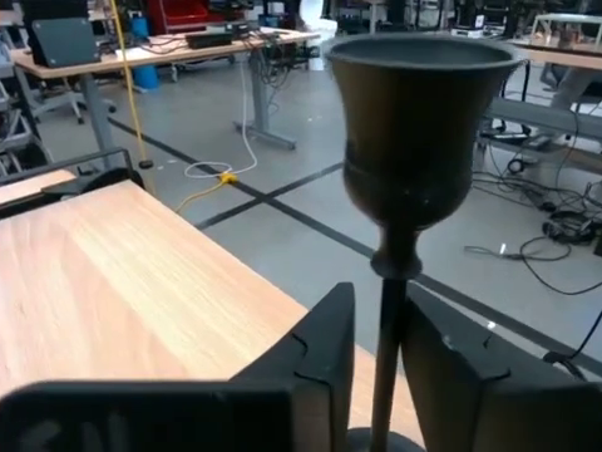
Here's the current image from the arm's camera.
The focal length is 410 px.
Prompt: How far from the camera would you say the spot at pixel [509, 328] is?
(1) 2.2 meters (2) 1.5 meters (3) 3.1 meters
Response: (2)

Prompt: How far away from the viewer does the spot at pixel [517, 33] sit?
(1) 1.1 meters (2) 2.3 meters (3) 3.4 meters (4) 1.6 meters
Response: (2)

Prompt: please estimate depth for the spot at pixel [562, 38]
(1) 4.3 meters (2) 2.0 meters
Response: (2)

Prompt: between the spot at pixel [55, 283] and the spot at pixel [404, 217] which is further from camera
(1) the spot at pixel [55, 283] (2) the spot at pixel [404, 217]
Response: (1)

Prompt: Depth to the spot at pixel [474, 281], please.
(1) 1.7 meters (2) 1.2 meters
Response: (1)

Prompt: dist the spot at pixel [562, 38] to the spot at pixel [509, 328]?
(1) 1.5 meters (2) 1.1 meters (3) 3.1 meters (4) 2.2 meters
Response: (1)

